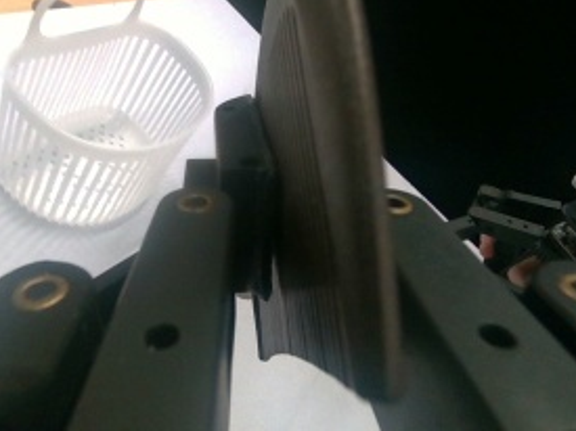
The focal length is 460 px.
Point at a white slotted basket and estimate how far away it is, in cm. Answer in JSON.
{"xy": [107, 86], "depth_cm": 35.2}
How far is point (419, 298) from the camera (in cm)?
6.0
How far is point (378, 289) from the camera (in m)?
0.06
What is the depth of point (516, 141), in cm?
101.0
